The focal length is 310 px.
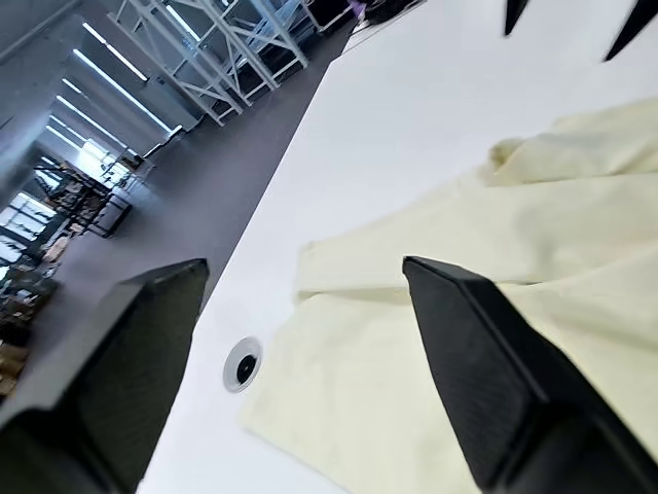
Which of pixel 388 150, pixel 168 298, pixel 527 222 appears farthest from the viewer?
pixel 388 150

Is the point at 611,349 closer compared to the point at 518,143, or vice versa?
the point at 611,349

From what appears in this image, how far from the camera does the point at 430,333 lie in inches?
3.32

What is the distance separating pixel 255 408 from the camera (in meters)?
0.32

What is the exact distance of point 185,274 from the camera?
84 millimetres

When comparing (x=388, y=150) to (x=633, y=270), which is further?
(x=388, y=150)

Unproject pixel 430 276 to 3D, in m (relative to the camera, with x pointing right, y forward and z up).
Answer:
(0.027, 0.081, -0.004)

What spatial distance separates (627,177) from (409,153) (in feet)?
0.78

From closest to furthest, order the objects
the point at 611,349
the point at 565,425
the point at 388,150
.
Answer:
1. the point at 565,425
2. the point at 611,349
3. the point at 388,150

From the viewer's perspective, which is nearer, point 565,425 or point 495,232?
point 565,425

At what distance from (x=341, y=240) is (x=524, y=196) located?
0.662 ft

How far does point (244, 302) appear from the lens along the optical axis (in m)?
0.46

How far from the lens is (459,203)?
0.30 metres

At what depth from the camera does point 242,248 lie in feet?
1.91

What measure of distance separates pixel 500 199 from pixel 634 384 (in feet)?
0.54

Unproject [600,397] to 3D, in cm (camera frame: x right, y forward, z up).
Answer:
(4.0, 4.5, -2.0)

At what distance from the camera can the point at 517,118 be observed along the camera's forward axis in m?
0.32

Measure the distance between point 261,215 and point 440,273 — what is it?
1.884 feet

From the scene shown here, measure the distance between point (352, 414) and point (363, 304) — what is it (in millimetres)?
100

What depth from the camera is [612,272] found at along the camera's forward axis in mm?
183

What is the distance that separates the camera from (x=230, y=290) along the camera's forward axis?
0.51 m

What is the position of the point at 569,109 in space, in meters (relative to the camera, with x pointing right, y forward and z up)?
(0.218, 0.279, 0.135)
